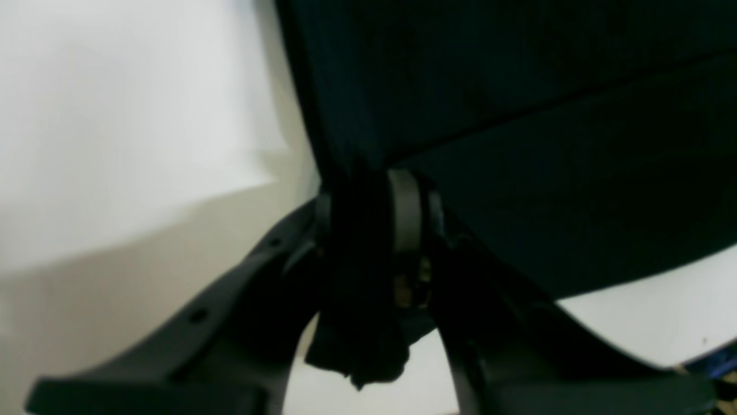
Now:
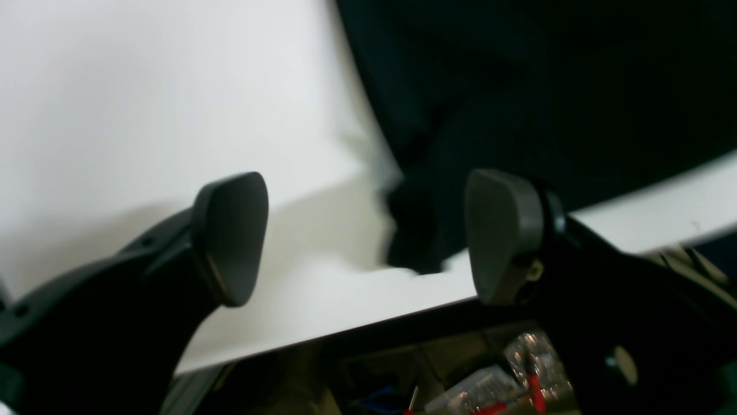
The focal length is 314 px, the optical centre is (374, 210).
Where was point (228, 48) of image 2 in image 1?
[206, 29]
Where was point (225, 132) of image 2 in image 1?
[176, 138]
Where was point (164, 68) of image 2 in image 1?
[106, 36]
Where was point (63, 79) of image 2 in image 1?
out of view
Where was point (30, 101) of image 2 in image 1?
out of view
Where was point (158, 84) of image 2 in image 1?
[91, 56]
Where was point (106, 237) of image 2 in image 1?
out of view
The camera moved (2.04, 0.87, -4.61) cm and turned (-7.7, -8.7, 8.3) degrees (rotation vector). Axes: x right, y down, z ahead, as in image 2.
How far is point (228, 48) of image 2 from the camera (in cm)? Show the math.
Match in image 1: (206, 29)
Lens distortion: small
With the camera's turn undone = (206, 29) rotated by (7.7, 8.7, -8.3) degrees = (225, 9)
Disparity in y = 9 − 48 = -39 px
Pixels from centre = 9 − 210 = -201 px
Depth = (focal length × move down − pixels from centre × move ahead) / disparity = (314 × 0.87 − (-201) × (-4.61)) / (-39) = (273.18 − 926.61) / (-39) = -653.43 / (-39) = 16.8 cm
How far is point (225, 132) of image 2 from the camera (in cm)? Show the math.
Match in image 1: (176, 138)
Lens distortion: small
With the camera's turn undone = (176, 138) rotated by (7.7, 8.7, -8.3) degrees = (221, 125)
Disparity in y = 125 − 132 = -7 px, too small to triangulate
Depth ≈ 18.6 cm
